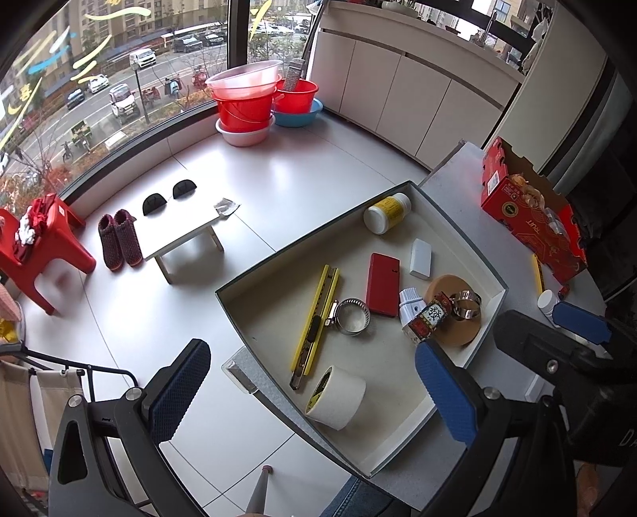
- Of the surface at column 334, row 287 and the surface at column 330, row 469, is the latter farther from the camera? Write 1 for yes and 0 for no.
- 1
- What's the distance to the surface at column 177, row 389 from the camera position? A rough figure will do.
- 72 mm, roughly.
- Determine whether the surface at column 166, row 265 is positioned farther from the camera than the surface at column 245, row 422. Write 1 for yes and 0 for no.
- 1
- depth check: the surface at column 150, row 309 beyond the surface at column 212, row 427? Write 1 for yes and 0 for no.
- 1
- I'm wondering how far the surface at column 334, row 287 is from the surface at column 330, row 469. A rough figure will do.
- Best guess: 673 mm.
